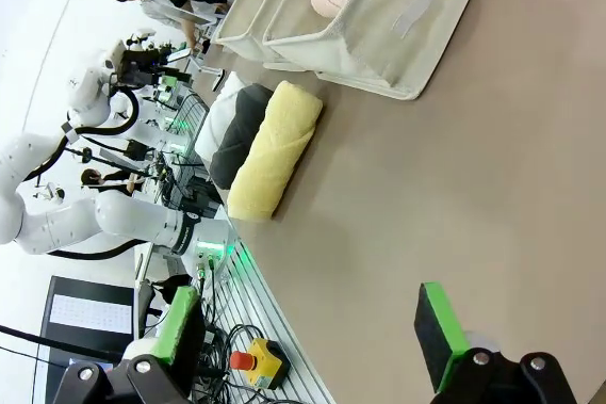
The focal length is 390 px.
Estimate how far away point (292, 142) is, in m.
0.56
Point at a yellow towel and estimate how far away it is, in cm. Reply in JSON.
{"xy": [287, 130], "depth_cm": 55.3}
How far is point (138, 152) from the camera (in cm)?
258.0
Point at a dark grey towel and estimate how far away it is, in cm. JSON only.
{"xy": [254, 98], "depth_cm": 68.5}
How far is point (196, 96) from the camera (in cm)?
250.0
